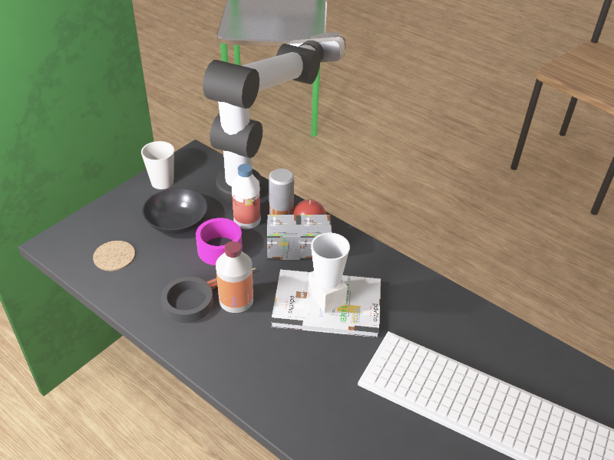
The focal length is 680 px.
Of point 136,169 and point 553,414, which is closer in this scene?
point 553,414

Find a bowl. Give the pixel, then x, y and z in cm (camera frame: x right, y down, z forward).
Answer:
(175,210), at (-29.5, -4.4, 151.9)

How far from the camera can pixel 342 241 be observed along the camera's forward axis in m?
1.25

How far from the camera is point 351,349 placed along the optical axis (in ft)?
4.12

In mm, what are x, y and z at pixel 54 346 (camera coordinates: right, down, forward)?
(-727, 337, 1950)

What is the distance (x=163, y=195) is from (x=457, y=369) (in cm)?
73.8

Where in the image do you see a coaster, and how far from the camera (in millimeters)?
(113,255), 1412 millimeters

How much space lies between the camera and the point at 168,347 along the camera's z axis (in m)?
1.25

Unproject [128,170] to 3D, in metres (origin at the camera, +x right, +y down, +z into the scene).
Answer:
(-0.490, -0.163, 1.862)

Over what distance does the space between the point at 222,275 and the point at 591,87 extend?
1.84m

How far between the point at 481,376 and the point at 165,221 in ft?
2.42

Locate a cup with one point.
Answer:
[329,267]

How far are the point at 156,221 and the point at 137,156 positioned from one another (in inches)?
17.46

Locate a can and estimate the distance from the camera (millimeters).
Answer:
(281, 192), 1412 millimeters

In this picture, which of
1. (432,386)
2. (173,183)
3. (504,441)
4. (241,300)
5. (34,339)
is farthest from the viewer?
(34,339)

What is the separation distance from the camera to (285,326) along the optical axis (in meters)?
1.29

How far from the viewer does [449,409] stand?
45.45 inches

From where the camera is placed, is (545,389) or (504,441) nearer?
(504,441)

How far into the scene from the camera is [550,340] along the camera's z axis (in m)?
1.28

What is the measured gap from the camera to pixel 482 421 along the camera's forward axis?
1.14m

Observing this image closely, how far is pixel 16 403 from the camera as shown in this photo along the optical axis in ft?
6.54
